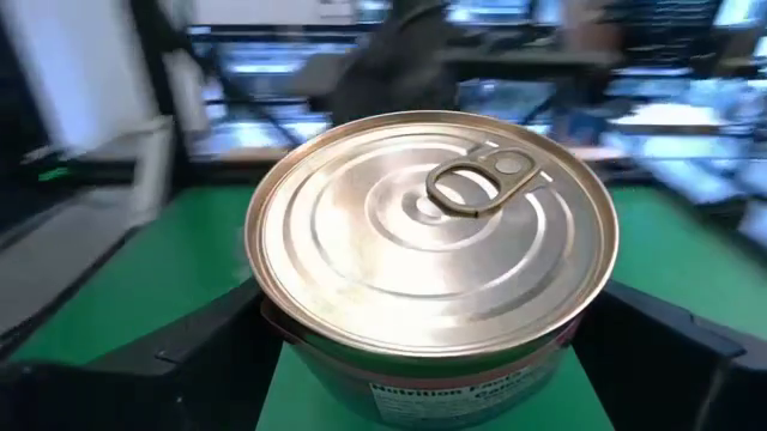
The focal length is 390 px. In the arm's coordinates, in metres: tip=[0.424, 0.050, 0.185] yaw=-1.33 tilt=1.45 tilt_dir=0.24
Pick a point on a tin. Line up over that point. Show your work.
Tin: at (433, 240)
Spot straight below the gripper: (427, 282)
Error right in the image ≈ -0.001 m
Error up in the image ≈ -0.012 m, after correcting for the viewing angle (in raw pixels, the point is above the landing spot)
Image right, in the arm's axes = (cos(yaw), sin(yaw)) = (cos(-1.33), sin(-1.33)) = (0.238, -0.971)
Image up, in the arm's axes = (-sin(yaw), cos(yaw)) = (0.971, 0.238)
Move = error right × image right + error up × image up = -0.001 × (0.238, -0.971) + (-0.012) × (0.971, 0.238) = (-0.012, -0.002) m
Goal = tip + move = (0.424, 0.050) + (-0.012, -0.002) = (0.412, 0.048) m
Length of the move = √((-0.012)² + (-0.002)²) = 0.012 m
Lined up already (within 0.02 m)? 0.012 < 0.02, so yes
